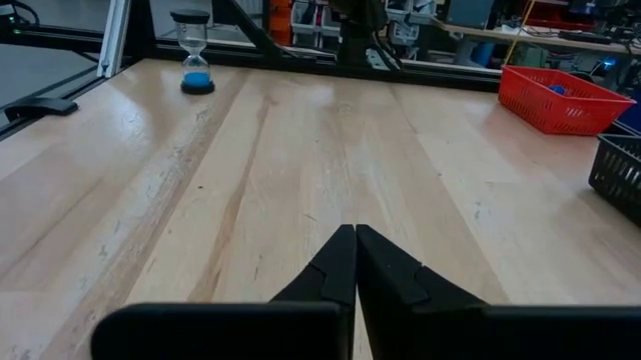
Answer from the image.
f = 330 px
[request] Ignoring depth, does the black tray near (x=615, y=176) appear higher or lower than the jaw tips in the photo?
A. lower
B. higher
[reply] B. higher
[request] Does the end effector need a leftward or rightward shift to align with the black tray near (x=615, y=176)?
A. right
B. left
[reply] A. right
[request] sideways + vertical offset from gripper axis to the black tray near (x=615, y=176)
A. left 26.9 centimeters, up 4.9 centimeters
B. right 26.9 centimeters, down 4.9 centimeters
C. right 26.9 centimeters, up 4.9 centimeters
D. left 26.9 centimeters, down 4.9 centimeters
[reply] B. right 26.9 centimeters, down 4.9 centimeters
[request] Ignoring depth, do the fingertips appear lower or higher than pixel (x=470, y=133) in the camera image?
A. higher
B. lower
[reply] B. lower
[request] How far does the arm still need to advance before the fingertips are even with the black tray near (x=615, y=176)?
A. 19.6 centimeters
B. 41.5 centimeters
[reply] A. 19.6 centimeters
